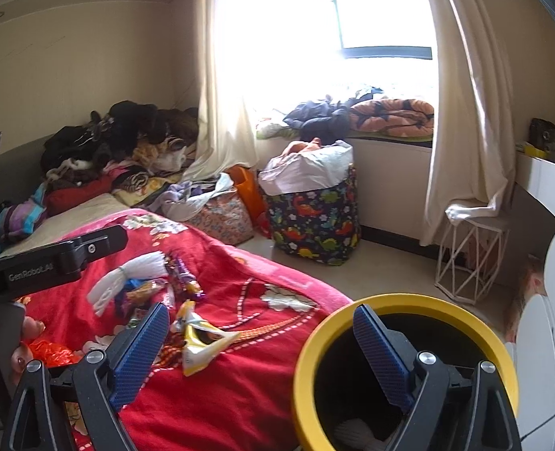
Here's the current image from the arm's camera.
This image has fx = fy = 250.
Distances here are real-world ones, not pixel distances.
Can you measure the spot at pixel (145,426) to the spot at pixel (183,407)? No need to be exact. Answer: Approx. 48 mm
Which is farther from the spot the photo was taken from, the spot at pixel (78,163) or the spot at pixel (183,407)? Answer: The spot at pixel (78,163)
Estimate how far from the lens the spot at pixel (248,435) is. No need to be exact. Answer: Approx. 178 mm
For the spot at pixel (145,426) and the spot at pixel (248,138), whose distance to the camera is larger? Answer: The spot at pixel (248,138)
